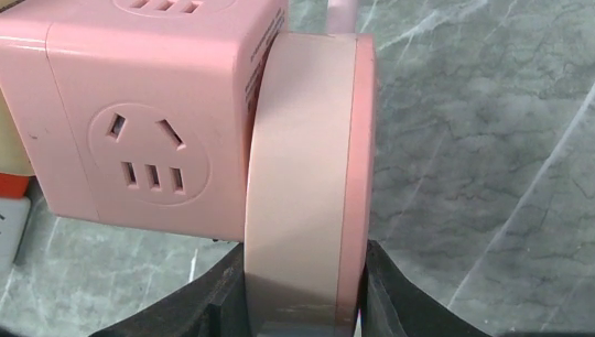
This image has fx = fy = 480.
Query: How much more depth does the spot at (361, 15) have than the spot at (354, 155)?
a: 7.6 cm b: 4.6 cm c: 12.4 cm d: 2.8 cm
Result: c: 12.4 cm
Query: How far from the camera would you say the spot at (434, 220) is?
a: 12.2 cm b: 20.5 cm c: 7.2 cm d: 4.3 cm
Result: b: 20.5 cm
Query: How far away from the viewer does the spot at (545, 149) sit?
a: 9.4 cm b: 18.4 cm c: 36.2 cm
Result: b: 18.4 cm
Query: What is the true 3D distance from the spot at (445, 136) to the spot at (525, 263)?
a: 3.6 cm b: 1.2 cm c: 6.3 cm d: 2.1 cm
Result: c: 6.3 cm
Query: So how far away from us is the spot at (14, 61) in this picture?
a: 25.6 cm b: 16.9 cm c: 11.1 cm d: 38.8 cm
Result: c: 11.1 cm
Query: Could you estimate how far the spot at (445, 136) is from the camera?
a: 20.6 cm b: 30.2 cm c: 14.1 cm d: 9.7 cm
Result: a: 20.6 cm
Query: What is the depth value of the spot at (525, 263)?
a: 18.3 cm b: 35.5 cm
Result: a: 18.3 cm
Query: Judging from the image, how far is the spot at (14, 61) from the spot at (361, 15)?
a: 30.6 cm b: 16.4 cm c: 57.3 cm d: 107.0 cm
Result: b: 16.4 cm
